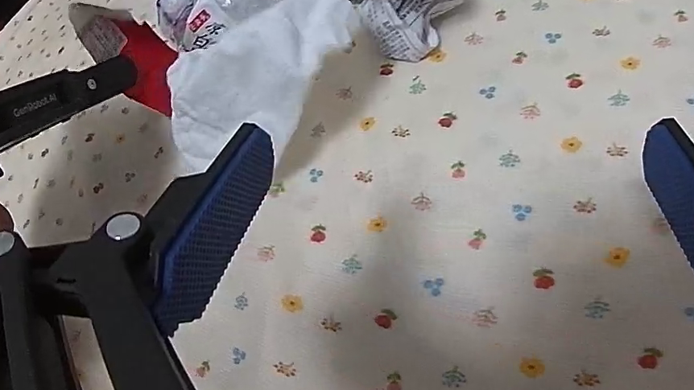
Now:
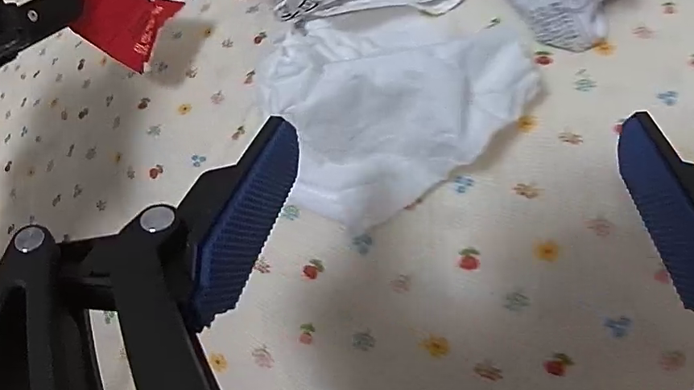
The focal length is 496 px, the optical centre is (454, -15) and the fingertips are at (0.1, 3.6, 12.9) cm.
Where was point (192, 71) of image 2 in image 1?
[126, 108]
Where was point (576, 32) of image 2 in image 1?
[408, 45]
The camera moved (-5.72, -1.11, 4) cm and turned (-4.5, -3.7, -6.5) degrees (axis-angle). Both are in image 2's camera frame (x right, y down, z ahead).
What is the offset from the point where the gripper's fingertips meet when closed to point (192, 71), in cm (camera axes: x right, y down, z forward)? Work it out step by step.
Same point in image 1: (126, 108)
Lens distortion: too large to triangulate
Estimated depth: about 22.9 cm
Right of the camera: about -13.6 cm
Down from the camera: about 4.5 cm
Offset = (right, down, depth) - fingertips = (-13.6, 4.5, 22.9) - (0.1, 3.6, 12.9) = (-13.7, 0.9, 10.0) cm
Between the fingers? no
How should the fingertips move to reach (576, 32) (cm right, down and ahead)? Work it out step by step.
Same point in image 1: (408, 45)
Lens distortion: small
With the camera's turn undone = (408, 45) rotated by (4.5, 3.7, 6.5) degrees = (436, 2)
Disparity in x = 436 - 576 = -140 px
Pixels from centre = 436 - 454 = -18 px
Depth = (focal length * move right - pixels from centre * move ahead) / disparity = (496 * (-5.72) - (-18) * 4) / (-140) = (-2837.12 - (-72)) / (-140) = -2765.12 / (-140) = 19.8 cm
Right of the camera = (x - centre x) * depth / focal length = (576 - 454) * 19.8 / 496 = 4.9 cm
Down from the camera = (y - centre y) * depth / focal length = (32 - (-15)) * 19.8 / 496 = 1.9 cm
Offset = (right, down, depth) - fingertips = (4.9, 1.9, 19.8) - (0.1, 3.6, 12.9) = (4.8, -1.7, 6.9) cm
Between the fingers? no
